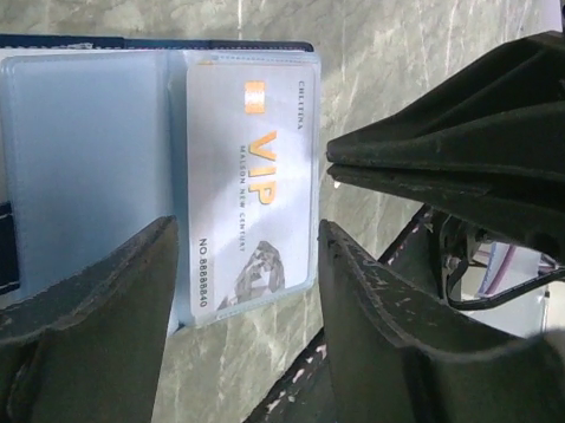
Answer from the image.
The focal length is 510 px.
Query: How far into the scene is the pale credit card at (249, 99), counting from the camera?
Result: The camera is 6.8in from the pale credit card at (249, 99).
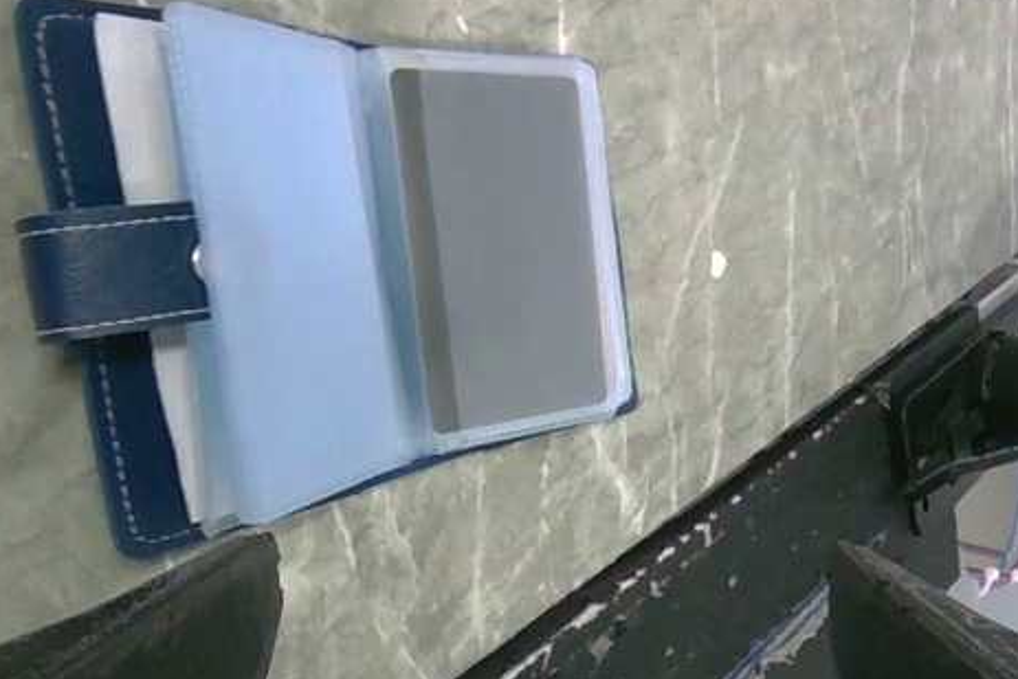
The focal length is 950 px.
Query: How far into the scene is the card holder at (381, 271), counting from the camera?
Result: The camera is 8.5in from the card holder at (381, 271).
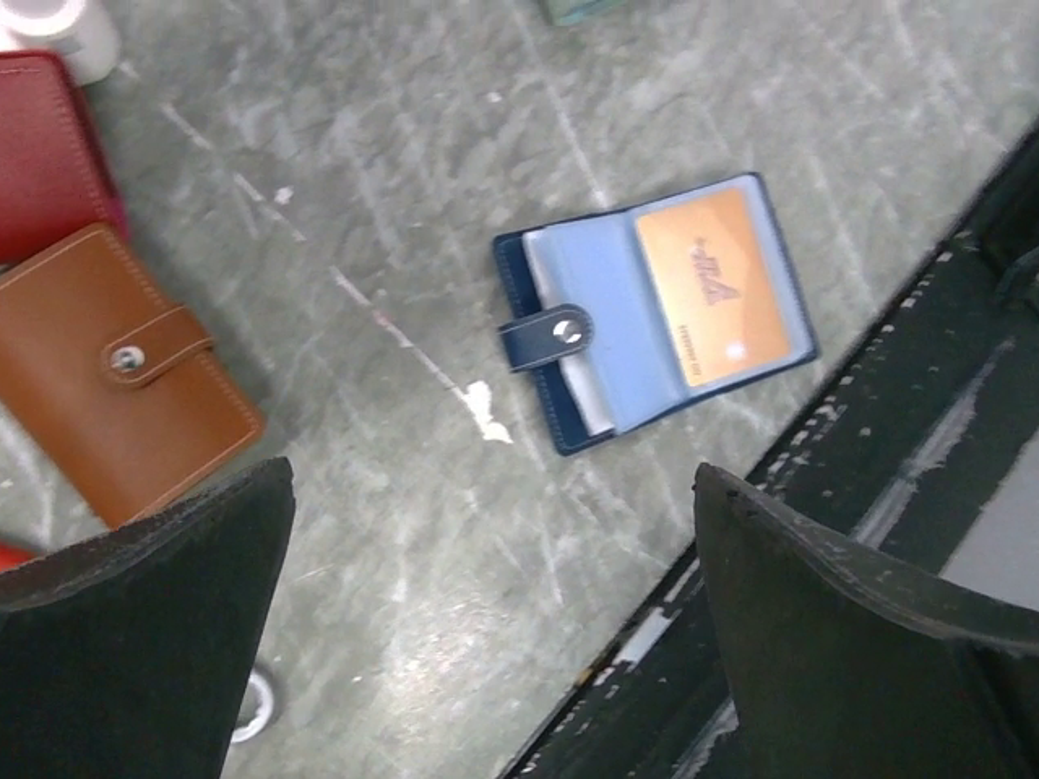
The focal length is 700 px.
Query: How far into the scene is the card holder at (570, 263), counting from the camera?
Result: The camera is 12.2in from the card holder at (570, 263).
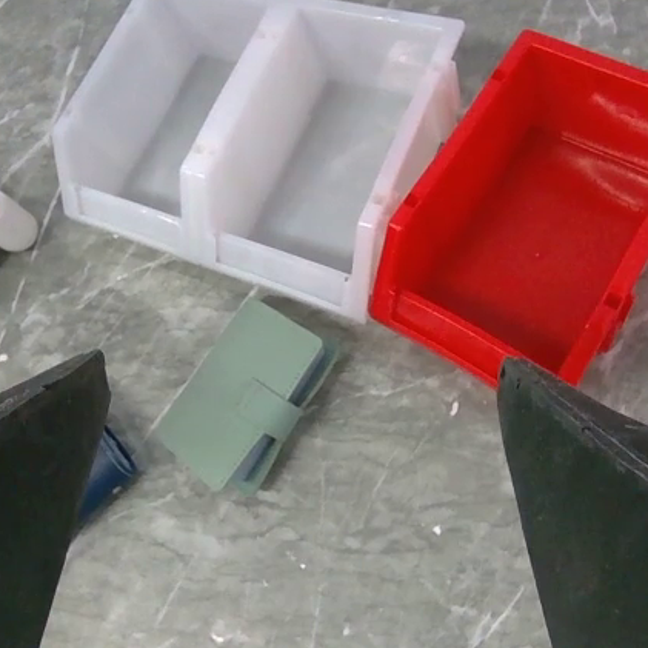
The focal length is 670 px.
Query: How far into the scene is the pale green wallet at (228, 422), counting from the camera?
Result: The camera is 15.3in from the pale green wallet at (228, 422).
